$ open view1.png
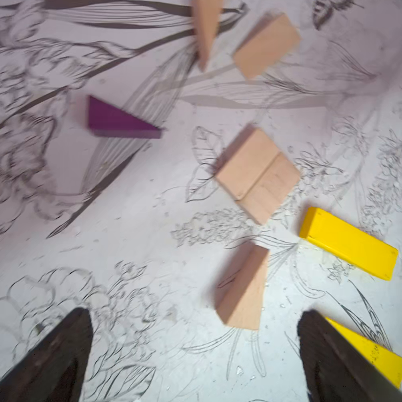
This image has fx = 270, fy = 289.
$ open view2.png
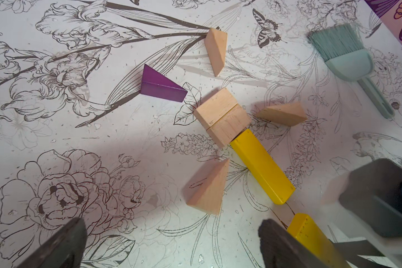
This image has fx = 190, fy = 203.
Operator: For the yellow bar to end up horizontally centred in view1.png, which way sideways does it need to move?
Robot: left
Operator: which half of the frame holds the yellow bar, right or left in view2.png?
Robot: right
